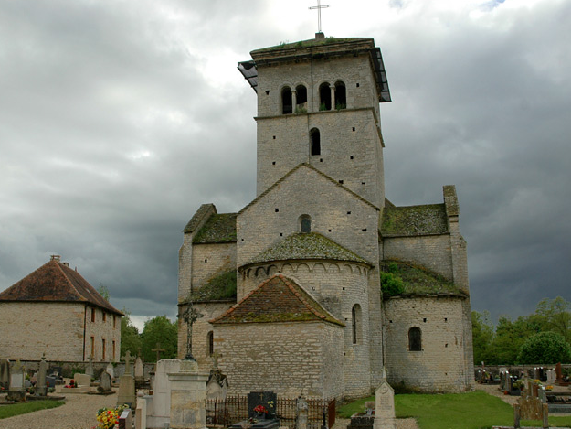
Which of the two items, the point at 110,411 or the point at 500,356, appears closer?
the point at 110,411

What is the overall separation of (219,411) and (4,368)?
13.0m

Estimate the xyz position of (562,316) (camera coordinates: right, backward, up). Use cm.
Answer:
(3253, -6683, -1191)

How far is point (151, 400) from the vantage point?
15.8 meters

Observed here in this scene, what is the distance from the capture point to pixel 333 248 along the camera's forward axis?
24.7 m

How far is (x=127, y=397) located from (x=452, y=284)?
17.2 m

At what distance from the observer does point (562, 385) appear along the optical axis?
29.4 metres

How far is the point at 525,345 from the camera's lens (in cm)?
4113

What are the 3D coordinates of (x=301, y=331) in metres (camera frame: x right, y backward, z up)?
(0.56, -19.29, -4.01)

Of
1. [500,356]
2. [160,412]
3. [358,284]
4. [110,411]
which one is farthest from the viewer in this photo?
[500,356]

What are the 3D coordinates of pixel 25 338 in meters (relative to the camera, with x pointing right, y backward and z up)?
(-16.42, -35.05, -7.83)

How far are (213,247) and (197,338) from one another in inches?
206

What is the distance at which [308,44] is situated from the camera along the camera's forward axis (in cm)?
3318

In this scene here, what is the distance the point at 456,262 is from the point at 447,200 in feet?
11.7

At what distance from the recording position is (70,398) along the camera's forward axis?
24.4m

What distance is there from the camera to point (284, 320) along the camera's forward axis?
63.8ft

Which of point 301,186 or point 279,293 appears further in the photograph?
point 301,186

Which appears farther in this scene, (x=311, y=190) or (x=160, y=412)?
(x=311, y=190)

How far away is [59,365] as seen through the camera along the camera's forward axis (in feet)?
106

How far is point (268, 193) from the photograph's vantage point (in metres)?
27.7

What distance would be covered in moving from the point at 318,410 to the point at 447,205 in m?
16.1

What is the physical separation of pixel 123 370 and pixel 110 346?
34.8 feet

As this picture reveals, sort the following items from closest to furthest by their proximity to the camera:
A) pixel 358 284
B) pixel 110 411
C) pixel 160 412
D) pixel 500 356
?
pixel 110 411, pixel 160 412, pixel 358 284, pixel 500 356
